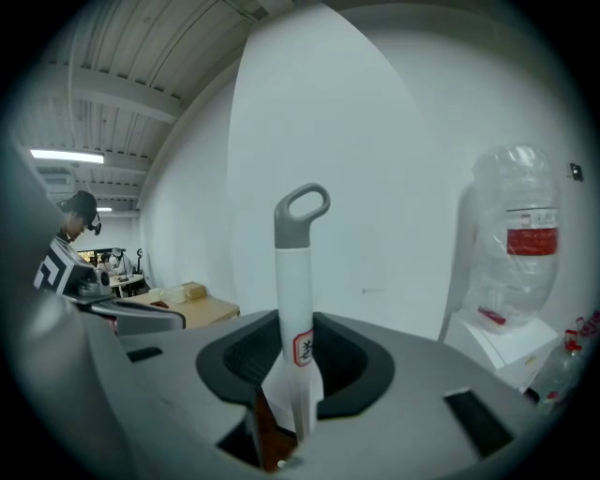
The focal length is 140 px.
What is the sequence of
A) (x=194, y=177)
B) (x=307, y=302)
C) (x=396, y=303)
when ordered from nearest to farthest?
(x=307, y=302), (x=396, y=303), (x=194, y=177)

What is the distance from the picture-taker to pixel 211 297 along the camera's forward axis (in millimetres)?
918

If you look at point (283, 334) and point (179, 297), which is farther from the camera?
point (179, 297)

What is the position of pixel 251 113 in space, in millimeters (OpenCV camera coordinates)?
(-156, -406, 356)

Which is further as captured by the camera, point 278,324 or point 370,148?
point 370,148

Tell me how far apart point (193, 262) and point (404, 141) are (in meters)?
1.428

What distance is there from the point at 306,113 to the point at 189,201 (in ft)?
4.005

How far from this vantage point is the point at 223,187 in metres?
0.813

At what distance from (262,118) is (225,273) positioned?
2.767 feet

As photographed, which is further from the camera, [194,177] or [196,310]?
[194,177]

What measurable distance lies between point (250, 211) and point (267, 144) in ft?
0.609

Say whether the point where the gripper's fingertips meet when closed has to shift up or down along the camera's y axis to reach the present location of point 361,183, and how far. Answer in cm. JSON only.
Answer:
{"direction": "up", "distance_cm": 15.8}

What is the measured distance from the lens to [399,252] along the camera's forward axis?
0.221m

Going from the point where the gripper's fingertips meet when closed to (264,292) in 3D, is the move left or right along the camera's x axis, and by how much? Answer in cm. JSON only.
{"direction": "left", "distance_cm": 8.7}

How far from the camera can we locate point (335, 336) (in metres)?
0.070

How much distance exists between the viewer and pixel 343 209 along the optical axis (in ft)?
0.857

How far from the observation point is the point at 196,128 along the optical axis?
1.024m

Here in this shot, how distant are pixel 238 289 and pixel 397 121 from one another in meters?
0.585

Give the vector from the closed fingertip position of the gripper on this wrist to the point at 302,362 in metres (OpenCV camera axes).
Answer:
(0.009, 0.043, -0.016)

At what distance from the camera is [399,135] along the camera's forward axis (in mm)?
202

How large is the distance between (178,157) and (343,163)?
191.2cm

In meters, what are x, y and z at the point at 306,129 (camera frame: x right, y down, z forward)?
(0.014, -0.256, 0.283)

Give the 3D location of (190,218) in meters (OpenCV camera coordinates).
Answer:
(-0.924, -0.172, 1.019)

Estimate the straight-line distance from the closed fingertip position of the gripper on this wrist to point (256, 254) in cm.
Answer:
27.9

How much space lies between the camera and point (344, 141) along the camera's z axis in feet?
0.818

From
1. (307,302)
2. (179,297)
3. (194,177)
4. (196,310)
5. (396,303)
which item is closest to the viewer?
(307,302)

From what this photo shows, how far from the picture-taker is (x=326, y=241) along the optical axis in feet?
0.916
